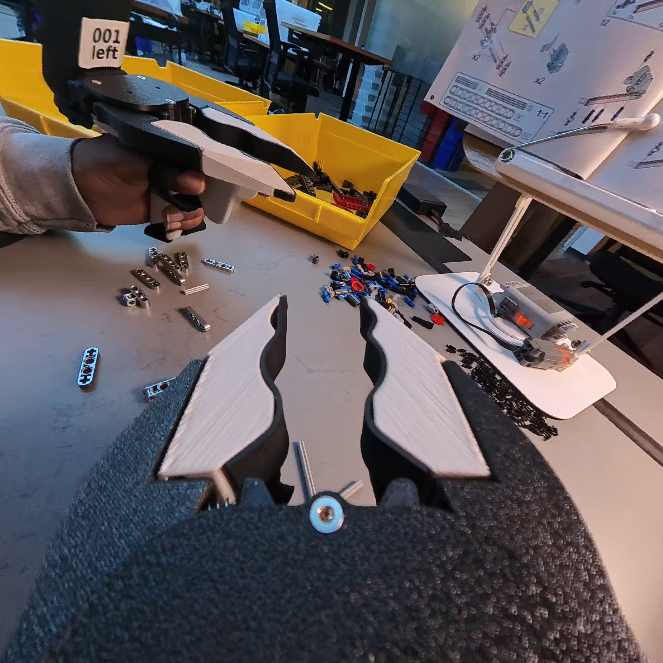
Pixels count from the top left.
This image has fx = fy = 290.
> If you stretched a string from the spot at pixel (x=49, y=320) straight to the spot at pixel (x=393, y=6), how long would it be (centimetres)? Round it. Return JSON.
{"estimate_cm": 645}
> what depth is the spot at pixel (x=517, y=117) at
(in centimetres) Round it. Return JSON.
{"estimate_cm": 26}
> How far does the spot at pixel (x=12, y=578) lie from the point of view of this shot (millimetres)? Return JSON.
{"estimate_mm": 119}
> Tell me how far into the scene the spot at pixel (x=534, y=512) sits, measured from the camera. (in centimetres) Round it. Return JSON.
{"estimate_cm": 6}
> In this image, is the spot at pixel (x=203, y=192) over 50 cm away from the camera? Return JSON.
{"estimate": false}
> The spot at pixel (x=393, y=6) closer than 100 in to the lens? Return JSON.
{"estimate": false}
